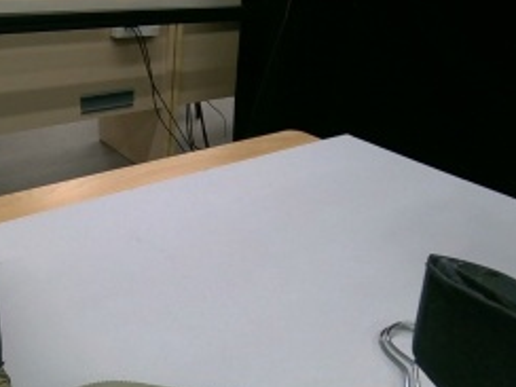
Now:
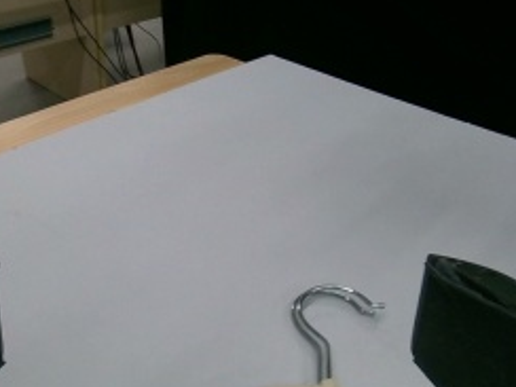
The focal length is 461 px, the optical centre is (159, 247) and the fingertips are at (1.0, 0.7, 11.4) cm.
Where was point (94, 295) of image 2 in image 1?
[210, 308]
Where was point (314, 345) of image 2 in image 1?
[401, 367]
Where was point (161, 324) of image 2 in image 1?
[269, 335]
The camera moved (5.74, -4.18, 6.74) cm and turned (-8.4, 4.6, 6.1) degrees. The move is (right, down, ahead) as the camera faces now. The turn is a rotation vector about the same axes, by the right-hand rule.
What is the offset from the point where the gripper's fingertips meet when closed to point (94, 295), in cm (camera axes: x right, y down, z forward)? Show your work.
In image 1: (210, 308)
Lens distortion: small
Corrected for the turn = (210, 308) rotated by (8.4, -4.6, -6.1) degrees = (175, 236)
Parallax in x = 175 - 94 = 81 px
Pixels from centre = 175 - 159 = 16 px
Depth = (focal length × move right - pixels from centre × move ahead) / parallax = (461 × 5.74 - 16 × 6.74) / 81 = (2646.14 - 107.84) / 81 = 2538.3 / 81 = 31.3 cm
Right of the camera = (x - centre x) × depth / focal length = (94 - 159) × 31.3 / 461 = -4.4 cm
Down from the camera = (y - centre y) × depth / focal length = (295 - 247) × 31.3 / 461 = 3.3 cm
Offset = (right, down, depth) - fingertips = (-4.4, 3.3, 31.3) - (1.0, 0.7, 11.4) = (-5.4, 2.6, 19.9) cm
Between the fingers? no
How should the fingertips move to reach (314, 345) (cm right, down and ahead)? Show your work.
In image 1: (401, 367)
Lens distortion: small
Corrected for the turn = (401, 367) rotated by (8.4, -4.6, -6.1) degrees = (358, 271)
Parallax in y = 271 - 345 = -74 px
Pixels from centre = 271 - 247 = 24 px
Depth = (focal length × move down - pixels from centre × move ahead) / parallax = (461 × (-4.18) - 24 × 6.74) / (-74) = (-1926.98 - 161.76) / (-74) = -2088.74 / (-74) = 28.2 cm
Right of the camera = (x - centre x) × depth / focal length = (314 - 159) × 28.2 / 461 = 9.5 cm
Down from the camera = (y - centre y) × depth / focal length = (345 - 247) × 28.2 / 461 = 6.0 cm
Offset = (right, down, depth) - fingertips = (9.5, 6.0, 28.2) - (1.0, 0.7, 11.4) = (8.5, 5.3, 16.8) cm
Between the fingers? no
